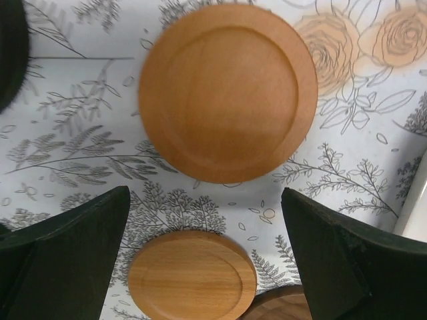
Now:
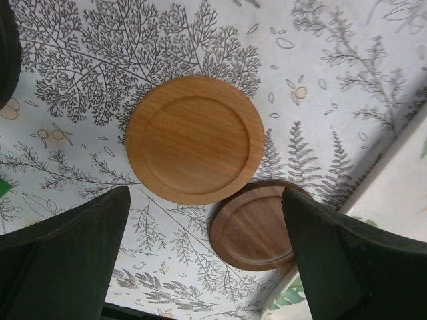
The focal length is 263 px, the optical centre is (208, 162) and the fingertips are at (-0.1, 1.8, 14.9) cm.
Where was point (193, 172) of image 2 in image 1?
[197, 304]
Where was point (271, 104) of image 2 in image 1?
[245, 231]
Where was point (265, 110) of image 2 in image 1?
[241, 237]
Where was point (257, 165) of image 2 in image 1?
[255, 283]
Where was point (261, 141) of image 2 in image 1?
[247, 267]
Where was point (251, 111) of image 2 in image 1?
[224, 249]
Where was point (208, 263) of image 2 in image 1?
out of view
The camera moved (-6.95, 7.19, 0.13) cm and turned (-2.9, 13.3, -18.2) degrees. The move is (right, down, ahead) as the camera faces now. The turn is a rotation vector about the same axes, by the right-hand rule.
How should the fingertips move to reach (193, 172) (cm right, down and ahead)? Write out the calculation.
In image 1: (197, 304)
Lens distortion: small
Without the rotation = (197, 304) rotated by (2.9, -13.3, 18.2) degrees = (92, 274)
Shift in y = 274 - 172 = 102 px
Pixels from centre = 274 - 162 = 112 px
Depth = (focal length * move down - pixels from centre * move ahead) / shift = (263 * 7.19 - 112 * 0.13) / 102 = (1890.97 - 14.56) / 102 = 1876.41 / 102 = 18.4 cm
Right of the camera = (x - centre x) * depth / focal length = (193 - 208) * 18.4 / 263 = -1.0 cm
Down from the camera = (y - centre y) * depth / focal length = (172 - 162) * 18.4 / 263 = 0.7 cm
Offset = (right, down, depth) - fingertips = (-1.0, 0.7, 18.4) - (-0.1, 1.8, 14.9) = (-0.9, -1.1, 3.5) cm
Between the fingers? no
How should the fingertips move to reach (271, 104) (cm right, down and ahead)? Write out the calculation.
In image 1: (245, 231)
Lens distortion: small
Without the rotation = (245, 231) rotated by (2.9, -13.3, 18.2) degrees = (163, 216)
Shift in y = 216 - 104 = 112 px
Pixels from centre = 216 - 162 = 54 px
Depth = (focal length * move down - pixels from centre * move ahead) / shift = (263 * 7.19 - 54 * 0.13) / 112 = (1890.97 - 7.02) / 112 = 1883.95 / 112 = 16.8 cm
Right of the camera = (x - centre x) * depth / focal length = (271 - 208) * 16.8 / 263 = 4.0 cm
Down from the camera = (y - centre y) * depth / focal length = (104 - 162) * 16.8 / 263 = -3.7 cm
Offset = (right, down, depth) - fingertips = (4.0, -3.7, 16.8) - (-0.1, 1.8, 14.9) = (4.1, -5.5, 1.9) cm
Between the fingers? no
